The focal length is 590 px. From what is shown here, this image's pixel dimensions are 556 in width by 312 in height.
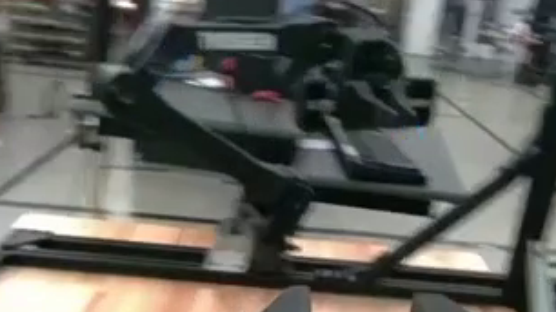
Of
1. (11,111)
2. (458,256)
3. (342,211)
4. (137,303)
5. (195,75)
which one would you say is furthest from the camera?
(11,111)

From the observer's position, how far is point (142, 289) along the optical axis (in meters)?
0.814

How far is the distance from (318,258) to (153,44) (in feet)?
1.339

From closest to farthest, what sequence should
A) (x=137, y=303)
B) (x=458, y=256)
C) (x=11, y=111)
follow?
(x=137, y=303) < (x=458, y=256) < (x=11, y=111)

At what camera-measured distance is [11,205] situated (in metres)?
3.167

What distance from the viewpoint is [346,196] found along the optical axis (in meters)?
1.127

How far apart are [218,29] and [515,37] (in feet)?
16.201

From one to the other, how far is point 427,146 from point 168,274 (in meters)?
0.708

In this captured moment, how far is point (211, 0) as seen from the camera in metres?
1.411

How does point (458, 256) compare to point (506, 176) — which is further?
point (458, 256)

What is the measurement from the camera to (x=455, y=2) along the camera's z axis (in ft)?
17.034

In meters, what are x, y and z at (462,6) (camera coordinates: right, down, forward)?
(1.610, -1.296, 5.177)

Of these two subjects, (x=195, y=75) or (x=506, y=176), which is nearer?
(x=506, y=176)

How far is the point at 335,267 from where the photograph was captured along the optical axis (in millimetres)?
880

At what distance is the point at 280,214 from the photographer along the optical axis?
0.804 meters

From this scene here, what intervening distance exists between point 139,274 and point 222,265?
121 millimetres

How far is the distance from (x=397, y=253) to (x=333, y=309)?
135 millimetres

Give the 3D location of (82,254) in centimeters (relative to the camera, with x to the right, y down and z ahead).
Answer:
(-29.2, 15.0, 88.8)

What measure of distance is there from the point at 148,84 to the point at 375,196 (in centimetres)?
56.1

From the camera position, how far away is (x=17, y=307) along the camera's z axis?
0.756 m

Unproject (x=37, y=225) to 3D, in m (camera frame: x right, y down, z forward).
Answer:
(-0.394, 0.116, 0.979)

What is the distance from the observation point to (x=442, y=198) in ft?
3.544
